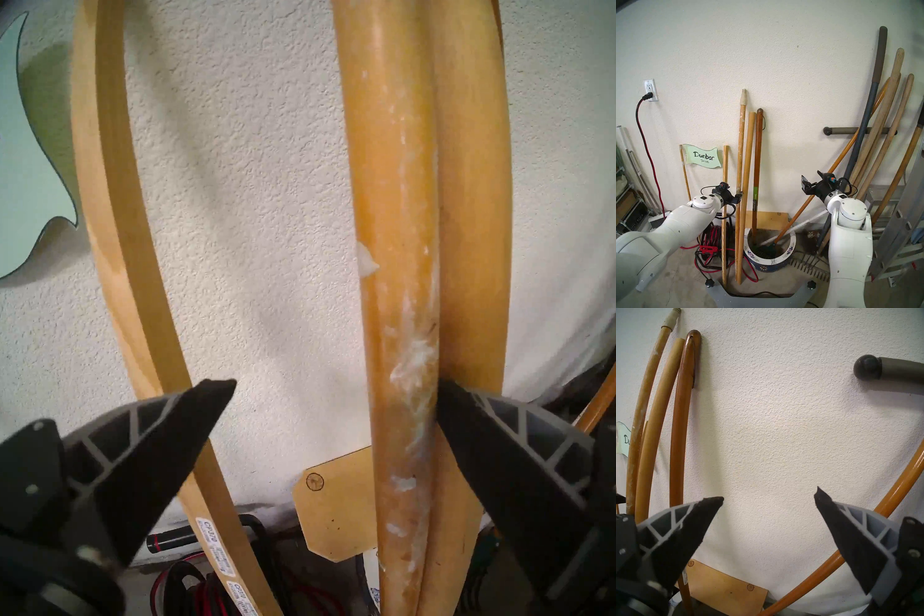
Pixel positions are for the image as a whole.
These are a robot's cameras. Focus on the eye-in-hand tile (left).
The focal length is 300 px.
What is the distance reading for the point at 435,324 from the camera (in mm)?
87

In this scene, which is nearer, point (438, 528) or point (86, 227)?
point (438, 528)

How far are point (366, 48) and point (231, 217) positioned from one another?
17.0cm

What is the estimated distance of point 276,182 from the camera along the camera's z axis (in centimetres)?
21.4

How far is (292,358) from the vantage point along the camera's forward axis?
31.5cm

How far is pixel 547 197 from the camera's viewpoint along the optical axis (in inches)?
11.42

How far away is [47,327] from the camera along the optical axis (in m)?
0.22

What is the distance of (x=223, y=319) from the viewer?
0.27 meters

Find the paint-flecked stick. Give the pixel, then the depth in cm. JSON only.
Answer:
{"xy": [401, 301], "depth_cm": 8.2}

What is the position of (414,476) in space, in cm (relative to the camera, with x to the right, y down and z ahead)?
(3.9, 6.2, 10.2)

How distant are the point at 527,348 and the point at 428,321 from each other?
0.51m

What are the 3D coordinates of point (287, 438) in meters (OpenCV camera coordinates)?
(-0.028, 0.177, 0.398)

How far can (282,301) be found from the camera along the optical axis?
10.72 inches

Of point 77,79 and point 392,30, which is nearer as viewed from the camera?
point 392,30

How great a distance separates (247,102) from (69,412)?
1.056 feet

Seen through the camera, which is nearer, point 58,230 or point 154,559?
point 58,230

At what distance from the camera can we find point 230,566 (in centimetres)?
15.2

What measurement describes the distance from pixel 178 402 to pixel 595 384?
89.0cm
